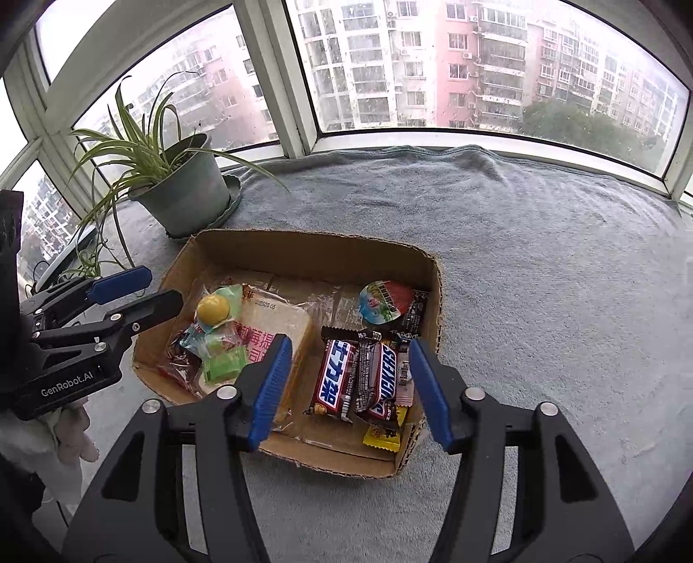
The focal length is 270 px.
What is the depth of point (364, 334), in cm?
20.9
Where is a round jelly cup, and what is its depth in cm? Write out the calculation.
Pixel: (384, 301)
Edges: (358, 304), (412, 302)
Size in pixels = sqrt((412 - 358)**2 + (304 - 302)**2) = 54 px
Real size ~ 4.6 cm
Depth = focal length * real size / size in pixels = 270 * 4.6 / 54 = 23.0 cm
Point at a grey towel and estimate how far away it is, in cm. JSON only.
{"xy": [542, 269], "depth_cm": 23.7}
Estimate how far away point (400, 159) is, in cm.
37.9
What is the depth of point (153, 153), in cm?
26.7
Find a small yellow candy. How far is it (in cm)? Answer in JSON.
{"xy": [381, 436], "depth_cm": 17.1}
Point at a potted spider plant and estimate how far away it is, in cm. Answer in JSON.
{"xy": [182, 191], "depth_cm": 29.3}
